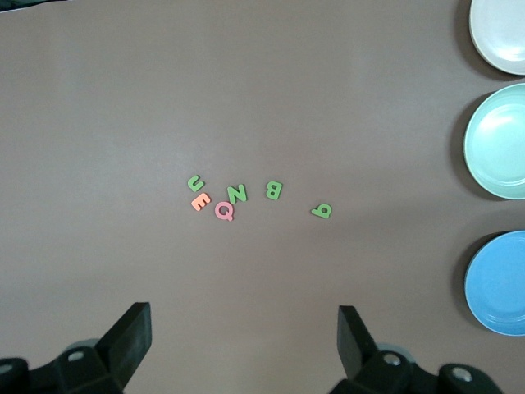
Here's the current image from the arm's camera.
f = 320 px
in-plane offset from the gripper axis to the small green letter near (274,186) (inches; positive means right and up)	1.0, 2.0
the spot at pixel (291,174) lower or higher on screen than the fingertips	higher
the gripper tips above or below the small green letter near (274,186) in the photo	below
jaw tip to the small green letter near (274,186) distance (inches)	16.7
